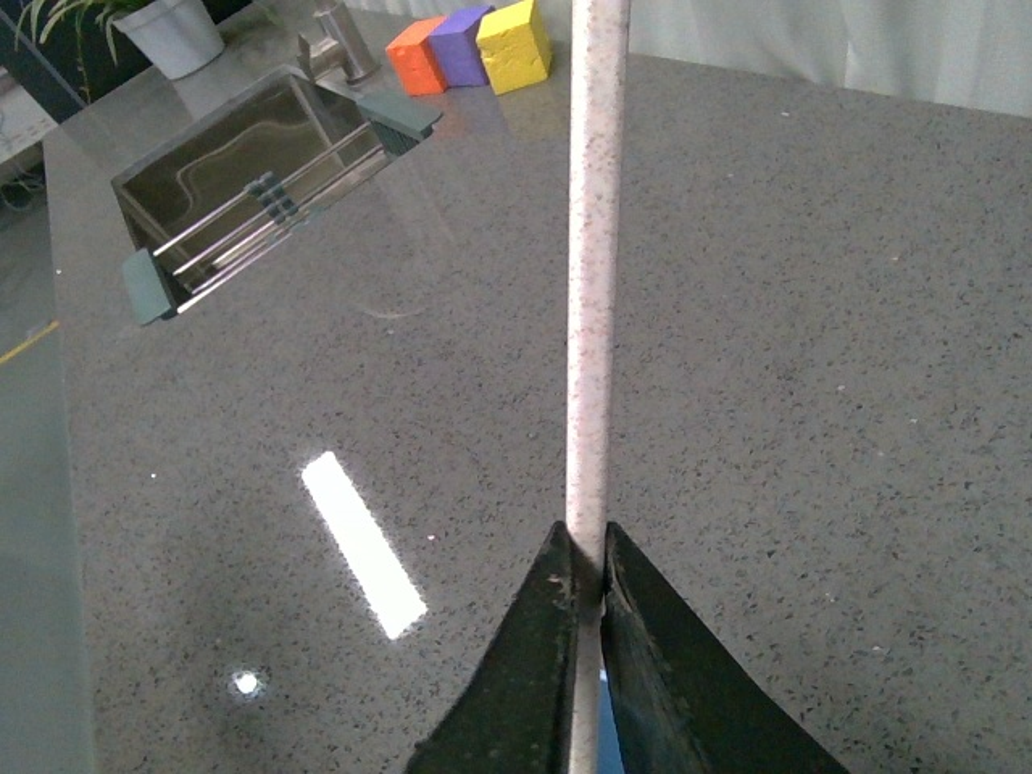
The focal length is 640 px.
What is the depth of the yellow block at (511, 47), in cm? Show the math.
Actual size ≈ 6.9 cm
Edges: (483, 57), (547, 35)
Apparent size = √((547 − 483)² + (57 − 35)²) = 68 px
Distance from the camera = focal length × actual size ÷ apparent size = 640 × 6.9 ÷ 68 = 64.9 cm
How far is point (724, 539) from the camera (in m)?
0.286
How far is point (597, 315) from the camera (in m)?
0.083
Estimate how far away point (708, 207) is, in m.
0.443
